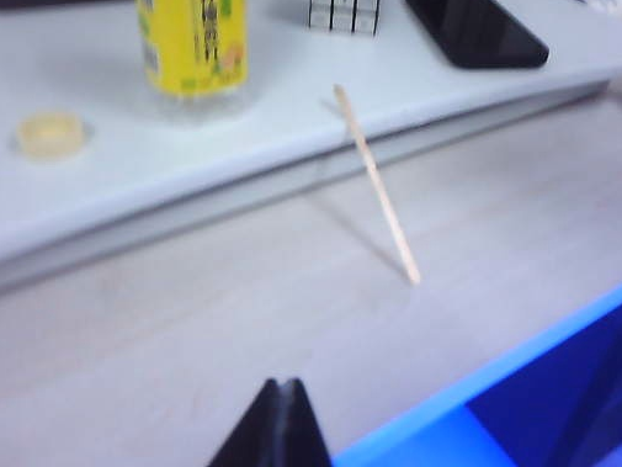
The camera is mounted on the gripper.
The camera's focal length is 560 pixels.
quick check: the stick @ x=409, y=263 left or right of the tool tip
right
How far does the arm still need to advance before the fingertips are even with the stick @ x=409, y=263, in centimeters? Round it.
20 centimeters
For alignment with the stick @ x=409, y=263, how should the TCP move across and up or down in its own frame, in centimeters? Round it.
right 5 centimeters and down 13 centimeters
